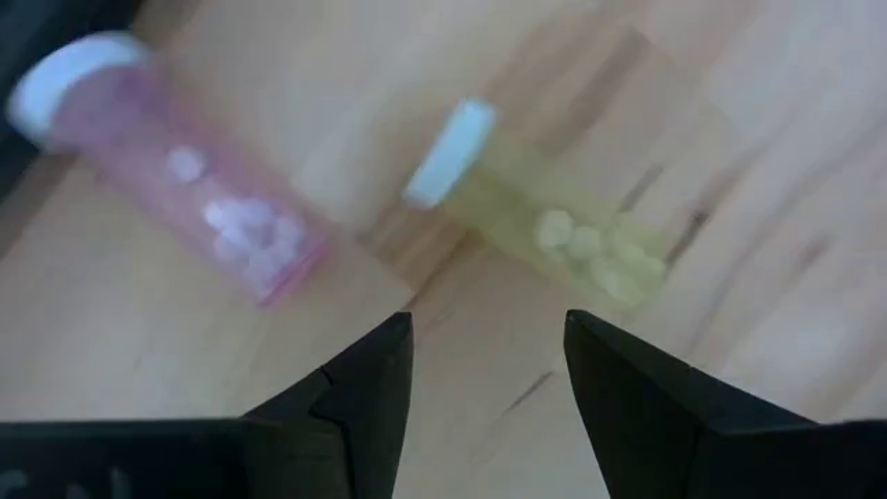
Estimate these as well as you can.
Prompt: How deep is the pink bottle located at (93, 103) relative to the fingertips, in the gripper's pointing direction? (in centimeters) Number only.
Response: 1.1

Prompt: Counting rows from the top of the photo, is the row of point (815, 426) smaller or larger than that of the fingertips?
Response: Larger

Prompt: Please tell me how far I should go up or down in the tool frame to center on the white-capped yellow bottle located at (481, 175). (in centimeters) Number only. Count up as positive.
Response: 3.4

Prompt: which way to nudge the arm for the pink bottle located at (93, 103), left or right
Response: left

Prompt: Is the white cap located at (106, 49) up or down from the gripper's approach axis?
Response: up

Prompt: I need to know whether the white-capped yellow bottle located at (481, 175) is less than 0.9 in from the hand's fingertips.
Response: No

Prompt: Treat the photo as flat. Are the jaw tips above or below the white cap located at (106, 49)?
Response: Below

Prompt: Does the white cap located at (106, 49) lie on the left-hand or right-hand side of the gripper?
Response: left

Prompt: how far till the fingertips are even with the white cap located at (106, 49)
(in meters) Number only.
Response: 0.013

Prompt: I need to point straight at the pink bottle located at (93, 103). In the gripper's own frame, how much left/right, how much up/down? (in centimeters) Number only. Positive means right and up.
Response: (-9.2, 5.3)

